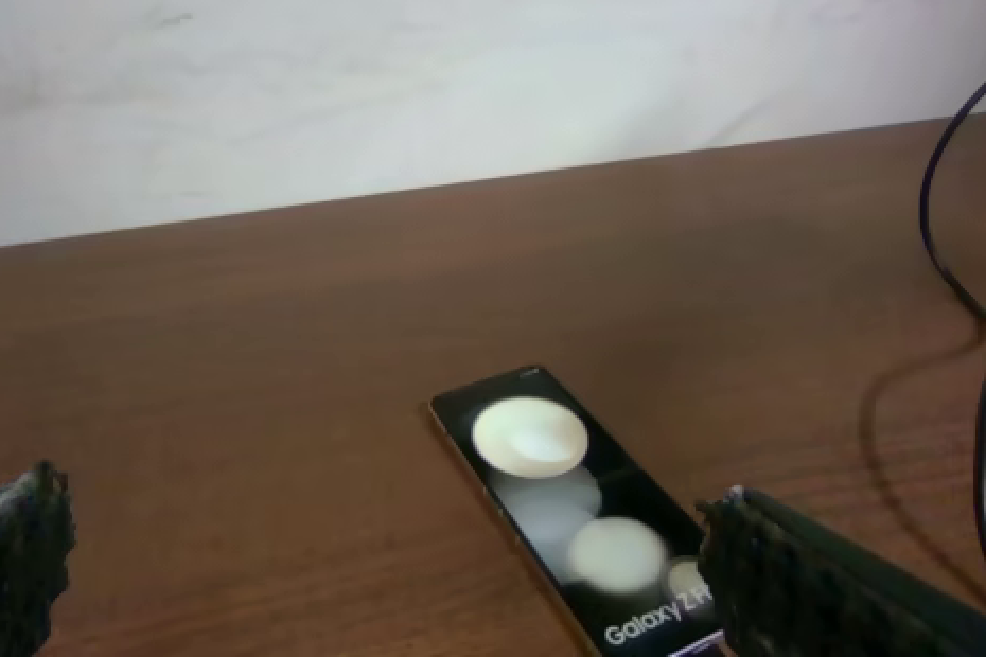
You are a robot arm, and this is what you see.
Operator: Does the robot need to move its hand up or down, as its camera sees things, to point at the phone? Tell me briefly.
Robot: Down in the wrist-cam view.
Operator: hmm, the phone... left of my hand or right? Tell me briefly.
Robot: Pretty sure it's right.
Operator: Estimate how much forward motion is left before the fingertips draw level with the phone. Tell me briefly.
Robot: About 5.4 inches, forward only.
